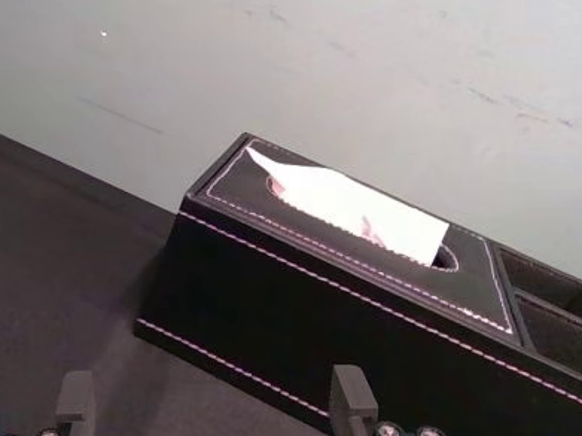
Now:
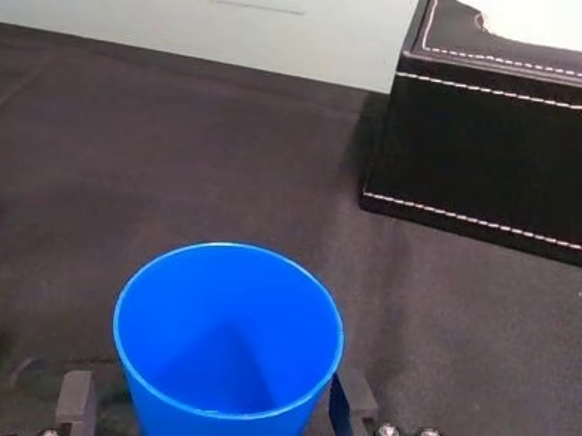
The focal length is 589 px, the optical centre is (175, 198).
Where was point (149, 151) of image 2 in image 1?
out of view
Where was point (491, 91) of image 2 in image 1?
[256, 248]
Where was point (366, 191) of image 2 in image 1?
[140, 317]
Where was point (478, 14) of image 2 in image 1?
[268, 175]
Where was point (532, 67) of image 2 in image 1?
[293, 234]
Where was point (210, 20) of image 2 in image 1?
[75, 116]
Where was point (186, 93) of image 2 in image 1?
[7, 180]
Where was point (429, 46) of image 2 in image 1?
[213, 194]
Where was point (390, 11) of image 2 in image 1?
hidden
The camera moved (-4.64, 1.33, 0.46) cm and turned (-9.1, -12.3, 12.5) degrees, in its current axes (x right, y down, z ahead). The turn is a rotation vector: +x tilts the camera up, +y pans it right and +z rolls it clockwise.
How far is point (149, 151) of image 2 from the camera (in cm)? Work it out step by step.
Same point in image 1: out of view, so can't triangulate
Estimated depth ≈ 38.1 cm
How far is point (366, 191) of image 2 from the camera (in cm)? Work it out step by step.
Same point in image 1: (140, 317)
Lens distortion: small
With the camera's turn undone = (140, 317) rotated by (9.1, 12.3, -12.5) degrees = (282, 214)
Parallax in x = 282 − 366 = -84 px
Pixels from centre = 282 − 175 = 107 px
Depth = (focal length × move right − pixels from centre × move ahead) / parallax = (589 × (-4.64) − 107 × 0.46) / (-84) = (-2732.96 − 49.22) / (-84) = -2782.18 / (-84) = 33.1 cm
